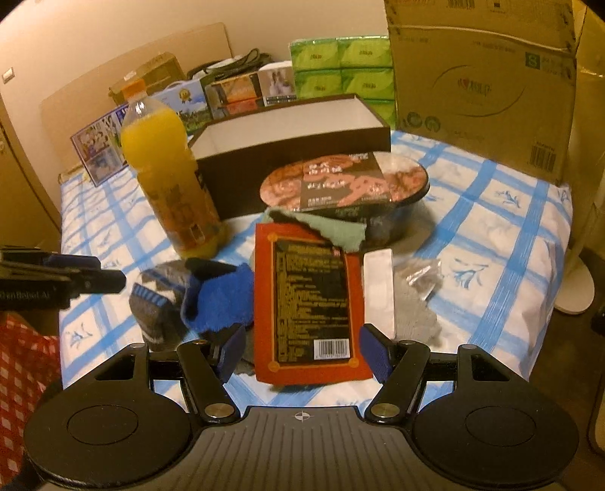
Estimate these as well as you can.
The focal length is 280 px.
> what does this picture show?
A black gripper faces a blue and white checked cloth covered with items such as a bottle of yellow-orange liquid, a red packet with a barcode, fabric pieces and boxes, with green packs and a large cardboard box behind.
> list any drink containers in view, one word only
Bottle
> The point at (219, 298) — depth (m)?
0.255 m.
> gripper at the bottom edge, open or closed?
Open, jaws apart
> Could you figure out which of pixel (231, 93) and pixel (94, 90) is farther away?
Pixel (94, 90).
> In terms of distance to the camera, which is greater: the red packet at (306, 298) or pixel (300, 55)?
Pixel (300, 55).
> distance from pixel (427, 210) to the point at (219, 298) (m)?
0.318 m.
